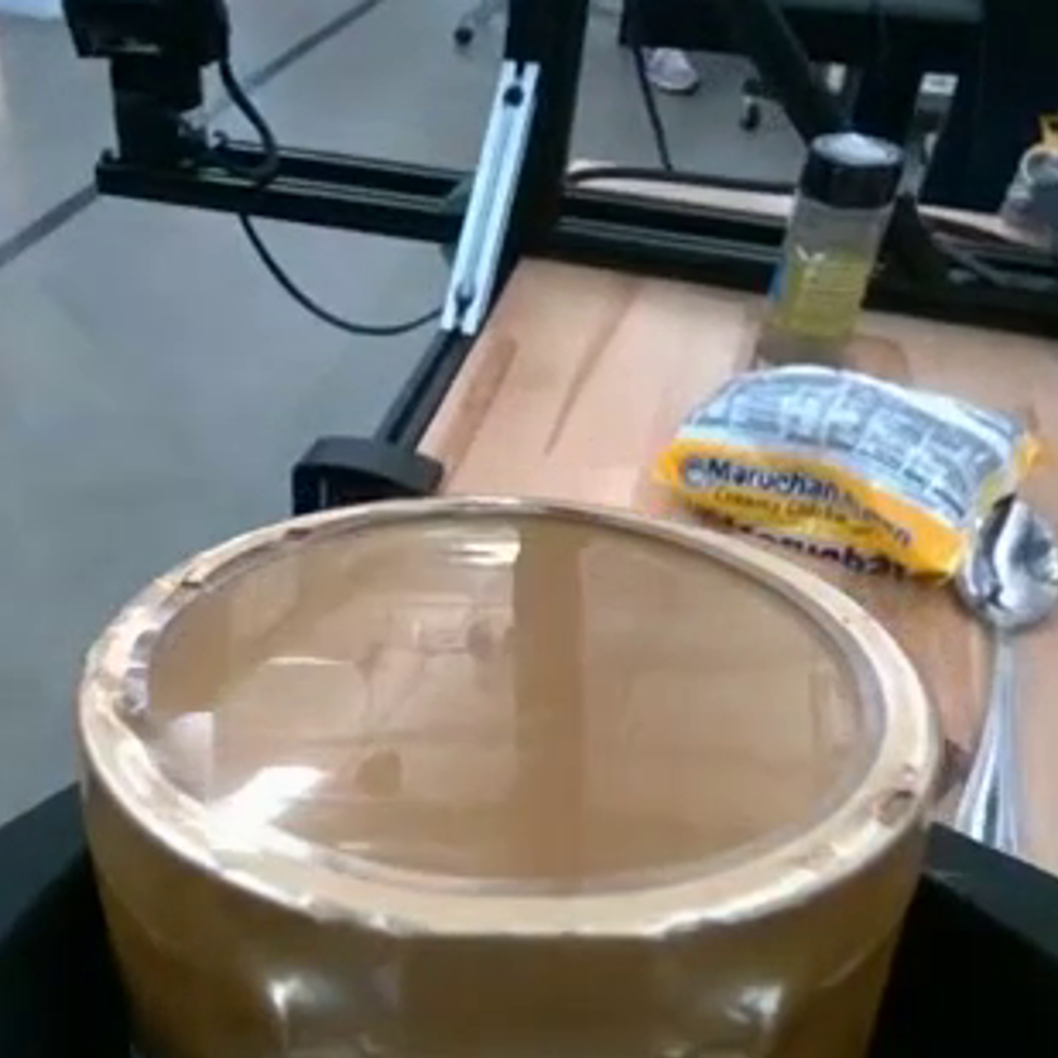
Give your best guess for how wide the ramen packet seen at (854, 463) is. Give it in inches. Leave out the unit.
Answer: 2.9
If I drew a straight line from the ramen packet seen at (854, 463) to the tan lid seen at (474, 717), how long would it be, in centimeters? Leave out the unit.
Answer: 39.1
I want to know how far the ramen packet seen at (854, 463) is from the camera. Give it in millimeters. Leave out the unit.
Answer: 431
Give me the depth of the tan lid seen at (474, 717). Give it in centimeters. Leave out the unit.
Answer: 9.1
